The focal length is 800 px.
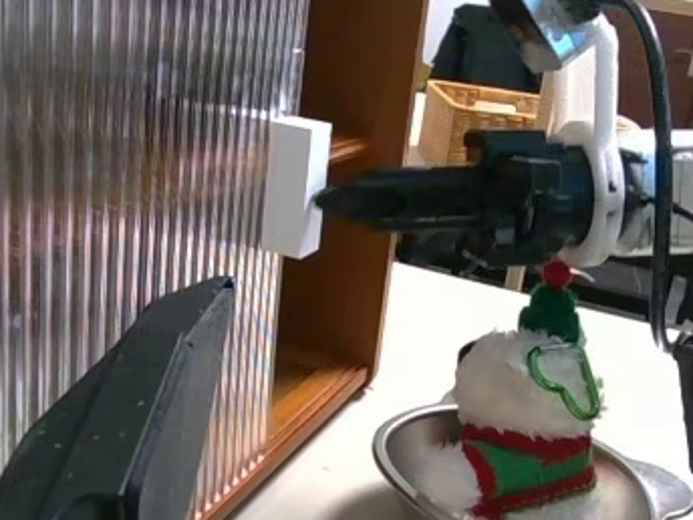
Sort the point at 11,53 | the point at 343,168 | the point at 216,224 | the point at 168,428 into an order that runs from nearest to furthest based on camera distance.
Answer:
1. the point at 168,428
2. the point at 11,53
3. the point at 216,224
4. the point at 343,168

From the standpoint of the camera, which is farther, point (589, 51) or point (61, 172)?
point (589, 51)

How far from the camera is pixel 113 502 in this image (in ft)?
0.223

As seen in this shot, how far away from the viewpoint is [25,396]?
222 millimetres

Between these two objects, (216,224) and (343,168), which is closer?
(216,224)

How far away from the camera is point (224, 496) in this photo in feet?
1.189

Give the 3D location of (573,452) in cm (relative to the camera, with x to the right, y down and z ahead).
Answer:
(10.3, 8.7, 35.1)

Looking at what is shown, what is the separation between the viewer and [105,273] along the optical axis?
0.793 feet

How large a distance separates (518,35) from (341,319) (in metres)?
0.223

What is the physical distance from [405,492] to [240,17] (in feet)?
0.706

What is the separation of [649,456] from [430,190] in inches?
9.35

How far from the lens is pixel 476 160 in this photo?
14.25 inches

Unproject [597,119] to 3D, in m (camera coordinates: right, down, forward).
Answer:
(0.110, -0.062, 0.342)

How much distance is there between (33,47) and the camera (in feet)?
0.643

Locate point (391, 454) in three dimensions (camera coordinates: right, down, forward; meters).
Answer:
(0.023, 0.096, 0.389)

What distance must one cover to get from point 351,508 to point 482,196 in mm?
171

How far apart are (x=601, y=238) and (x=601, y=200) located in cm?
1.8

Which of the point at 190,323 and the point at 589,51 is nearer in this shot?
the point at 190,323

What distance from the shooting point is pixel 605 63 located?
33.7cm

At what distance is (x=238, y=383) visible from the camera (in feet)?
1.143

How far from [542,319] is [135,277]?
17.6 cm

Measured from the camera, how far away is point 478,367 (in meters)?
0.352

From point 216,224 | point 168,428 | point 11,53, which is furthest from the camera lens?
point 216,224
